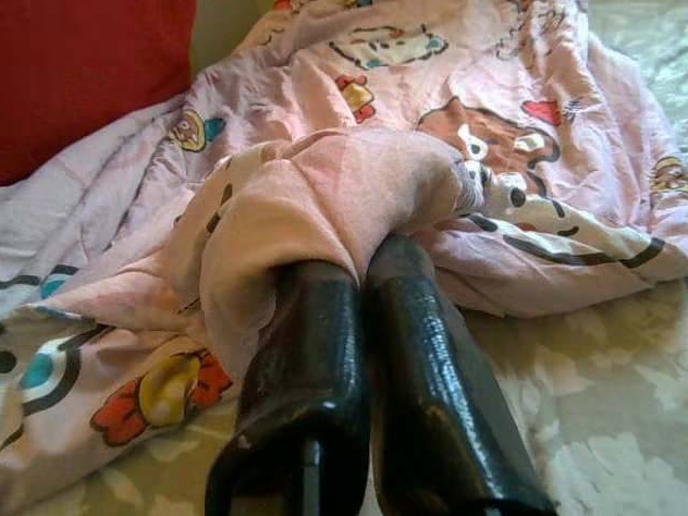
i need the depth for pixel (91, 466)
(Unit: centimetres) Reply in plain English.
From the lens, pixel (91, 466) is about 31.2 centimetres away.
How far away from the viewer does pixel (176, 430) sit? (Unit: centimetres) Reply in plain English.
The range from the camera to pixel (176, 430) is 34.8 centimetres.
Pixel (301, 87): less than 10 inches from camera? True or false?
False.
